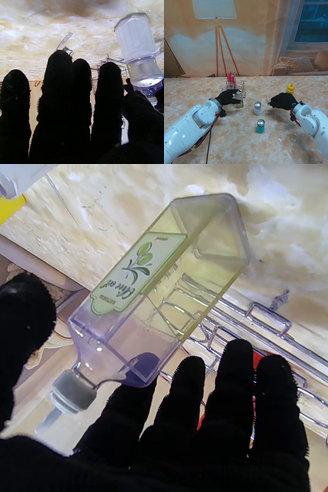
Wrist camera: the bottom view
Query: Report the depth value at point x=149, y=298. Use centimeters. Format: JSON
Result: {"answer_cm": 10.5}
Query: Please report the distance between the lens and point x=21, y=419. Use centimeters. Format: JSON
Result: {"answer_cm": 37.7}
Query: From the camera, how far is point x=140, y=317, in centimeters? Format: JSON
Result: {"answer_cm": 10.5}
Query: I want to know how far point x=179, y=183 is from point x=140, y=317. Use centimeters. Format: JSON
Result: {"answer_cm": 8.2}
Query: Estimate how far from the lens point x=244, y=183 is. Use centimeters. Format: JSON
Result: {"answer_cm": 11.5}
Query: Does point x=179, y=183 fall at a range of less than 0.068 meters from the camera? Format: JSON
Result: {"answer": false}
